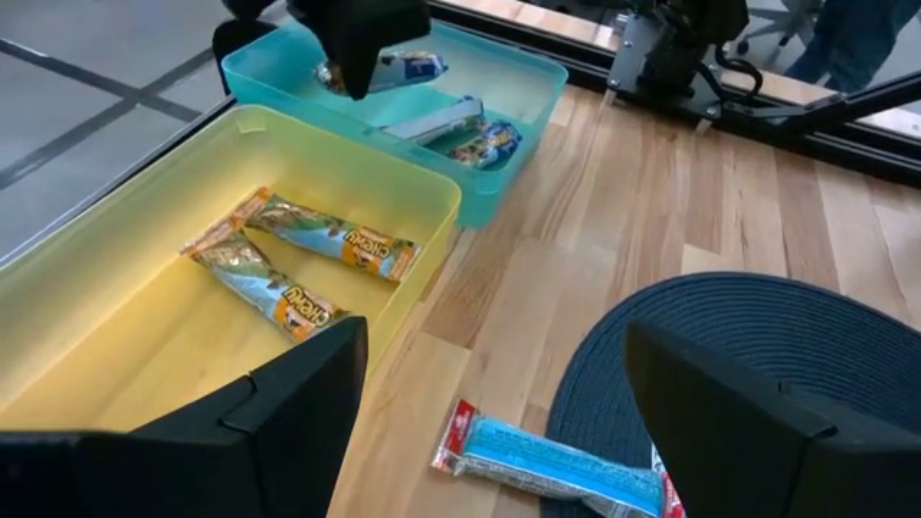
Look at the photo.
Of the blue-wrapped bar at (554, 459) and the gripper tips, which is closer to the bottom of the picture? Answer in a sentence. The blue-wrapped bar at (554, 459) is nearer the bottom of the picture than the gripper tips.
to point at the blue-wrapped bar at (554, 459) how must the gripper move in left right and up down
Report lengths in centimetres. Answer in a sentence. Adjust 4 cm right and 13 cm down.
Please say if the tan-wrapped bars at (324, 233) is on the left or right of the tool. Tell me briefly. Confirmed: left.
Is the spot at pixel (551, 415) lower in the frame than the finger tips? Yes.
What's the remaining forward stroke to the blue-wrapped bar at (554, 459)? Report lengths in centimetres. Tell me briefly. 11 cm along the approach axis.
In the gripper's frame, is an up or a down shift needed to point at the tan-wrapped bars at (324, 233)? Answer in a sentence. For pointing at the tan-wrapped bars at (324, 233), the required vertical shift in the gripper frame is down.
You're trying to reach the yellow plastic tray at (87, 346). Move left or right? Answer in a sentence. That's left.
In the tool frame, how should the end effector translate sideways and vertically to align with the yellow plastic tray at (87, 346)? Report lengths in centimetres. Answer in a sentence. It's 24 cm left and 9 cm down in the gripper's frame.
